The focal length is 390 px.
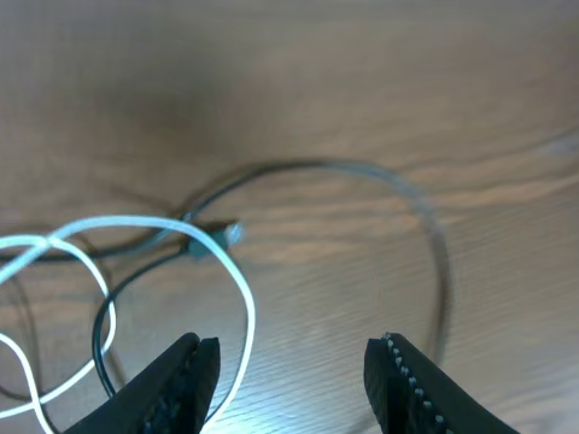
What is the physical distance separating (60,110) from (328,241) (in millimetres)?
213

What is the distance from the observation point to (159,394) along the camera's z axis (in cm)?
6.7

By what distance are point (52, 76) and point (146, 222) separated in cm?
12.2

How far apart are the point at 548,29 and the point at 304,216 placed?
331 millimetres

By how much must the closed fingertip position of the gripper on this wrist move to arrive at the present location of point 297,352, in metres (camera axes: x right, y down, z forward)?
(0.006, 0.065, 0.189)

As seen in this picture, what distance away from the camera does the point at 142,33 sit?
293 millimetres

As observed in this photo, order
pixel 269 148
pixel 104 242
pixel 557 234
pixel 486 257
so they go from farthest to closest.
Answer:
pixel 557 234 → pixel 486 257 → pixel 269 148 → pixel 104 242

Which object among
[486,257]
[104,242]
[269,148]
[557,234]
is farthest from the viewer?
[557,234]

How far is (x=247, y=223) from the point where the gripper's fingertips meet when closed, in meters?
0.20

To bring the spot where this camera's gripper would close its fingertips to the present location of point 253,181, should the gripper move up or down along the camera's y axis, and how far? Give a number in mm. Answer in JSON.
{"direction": "up", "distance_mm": 61}

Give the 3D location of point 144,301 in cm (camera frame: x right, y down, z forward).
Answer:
(-9.8, 5.7, 26.5)

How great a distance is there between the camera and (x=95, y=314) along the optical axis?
0.26 meters

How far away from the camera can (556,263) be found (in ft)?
1.15

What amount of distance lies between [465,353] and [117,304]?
0.27 metres

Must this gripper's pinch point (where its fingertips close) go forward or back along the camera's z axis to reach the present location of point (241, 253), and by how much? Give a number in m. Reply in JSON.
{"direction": "forward", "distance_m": 0.190}

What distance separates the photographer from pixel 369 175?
320 millimetres

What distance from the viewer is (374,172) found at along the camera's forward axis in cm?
32.1

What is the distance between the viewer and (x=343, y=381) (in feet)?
0.95

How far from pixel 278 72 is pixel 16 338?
0.853 ft

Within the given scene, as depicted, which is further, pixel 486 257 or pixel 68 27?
pixel 486 257

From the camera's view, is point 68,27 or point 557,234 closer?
point 68,27

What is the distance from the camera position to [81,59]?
28.0 centimetres

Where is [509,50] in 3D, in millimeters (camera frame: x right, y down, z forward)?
(215, -163, 377)

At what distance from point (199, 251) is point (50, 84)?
0.510 ft

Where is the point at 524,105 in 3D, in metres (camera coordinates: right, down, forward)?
(0.225, -0.107, 0.370)

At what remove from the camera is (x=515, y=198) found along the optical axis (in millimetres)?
351

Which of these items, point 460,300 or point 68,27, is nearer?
point 68,27
